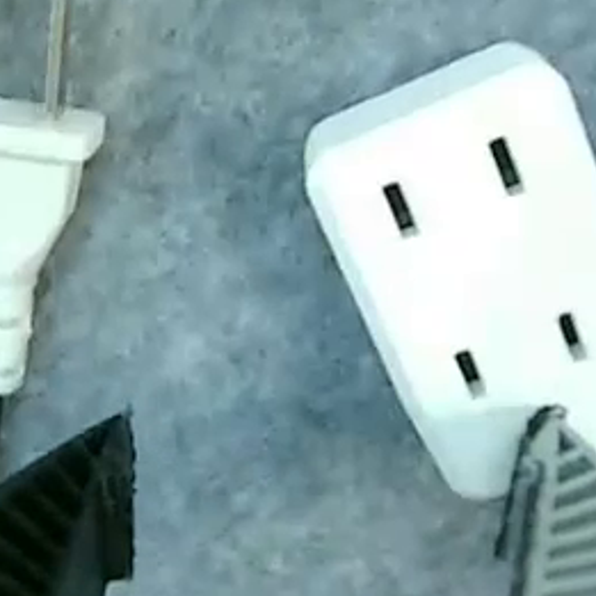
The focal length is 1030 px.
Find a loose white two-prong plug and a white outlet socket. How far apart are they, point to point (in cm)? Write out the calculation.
Loose white two-prong plug: at (1, 195), depth ≈ 12.3 cm
White outlet socket: at (485, 268), depth ≈ 12.5 cm
Offset across the image ≈ 5.9 cm
Depth offset = 12.5 − 12.3 = 0.2 cm
Distance = √(offset across the image² + depth offset²) = √(5.9² + 0.2²) = 5.9 cm
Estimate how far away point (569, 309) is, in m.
0.13
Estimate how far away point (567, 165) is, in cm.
12.0
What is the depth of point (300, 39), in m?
0.12
